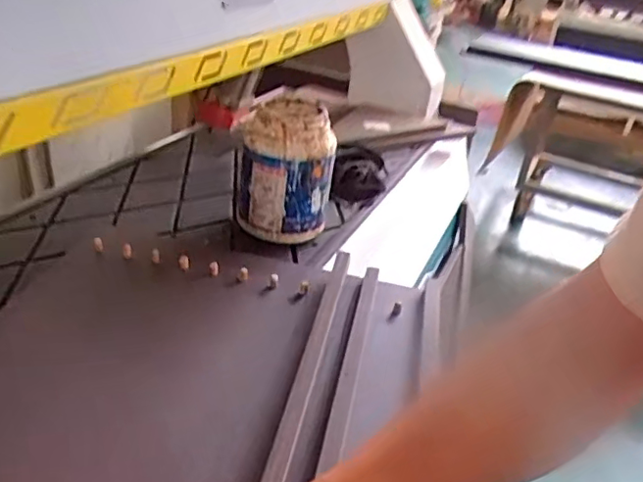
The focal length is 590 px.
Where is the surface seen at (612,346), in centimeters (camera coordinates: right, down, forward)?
(19.0, 6.9, 38.3)

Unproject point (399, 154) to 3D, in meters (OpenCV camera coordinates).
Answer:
(0.169, -0.188, 1.273)

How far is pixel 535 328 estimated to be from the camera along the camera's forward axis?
1.273ft

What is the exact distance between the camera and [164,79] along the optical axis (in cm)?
72.3

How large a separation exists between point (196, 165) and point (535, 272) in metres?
1.907

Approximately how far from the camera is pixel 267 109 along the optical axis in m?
0.839

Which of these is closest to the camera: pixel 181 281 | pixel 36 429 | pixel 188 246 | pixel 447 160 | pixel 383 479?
pixel 383 479

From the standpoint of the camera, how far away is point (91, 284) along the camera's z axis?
735 millimetres

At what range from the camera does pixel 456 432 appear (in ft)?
1.254

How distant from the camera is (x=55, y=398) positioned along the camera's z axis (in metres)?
0.590

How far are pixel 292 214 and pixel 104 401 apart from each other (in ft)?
1.239

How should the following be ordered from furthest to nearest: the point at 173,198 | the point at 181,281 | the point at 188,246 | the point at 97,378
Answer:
the point at 173,198 > the point at 188,246 > the point at 181,281 > the point at 97,378

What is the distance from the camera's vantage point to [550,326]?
15.20 inches

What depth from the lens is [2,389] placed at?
0.582 m

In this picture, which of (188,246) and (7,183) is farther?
(7,183)

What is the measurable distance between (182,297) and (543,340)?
1.532 feet

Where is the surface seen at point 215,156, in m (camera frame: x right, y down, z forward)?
(-0.208, -0.166, 1.147)

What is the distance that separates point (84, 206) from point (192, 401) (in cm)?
47.8

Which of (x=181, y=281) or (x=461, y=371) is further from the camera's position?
(x=181, y=281)

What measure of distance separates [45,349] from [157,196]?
1.345 ft

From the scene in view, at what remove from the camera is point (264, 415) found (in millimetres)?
619

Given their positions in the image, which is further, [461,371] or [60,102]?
[60,102]

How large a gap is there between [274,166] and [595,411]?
1.803ft
